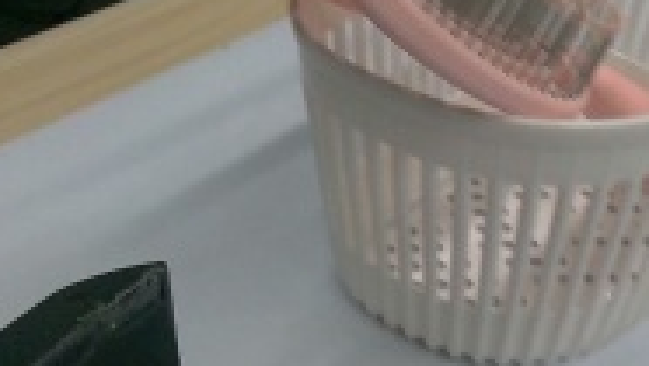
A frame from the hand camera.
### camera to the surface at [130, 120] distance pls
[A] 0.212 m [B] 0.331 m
B

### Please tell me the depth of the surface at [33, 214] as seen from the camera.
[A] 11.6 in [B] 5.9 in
A

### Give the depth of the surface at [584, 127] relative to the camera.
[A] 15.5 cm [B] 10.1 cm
A

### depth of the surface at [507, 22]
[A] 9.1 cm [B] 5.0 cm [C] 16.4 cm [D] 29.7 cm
C

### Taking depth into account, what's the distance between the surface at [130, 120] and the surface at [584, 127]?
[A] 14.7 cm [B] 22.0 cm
B

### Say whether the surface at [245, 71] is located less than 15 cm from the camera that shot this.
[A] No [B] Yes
A

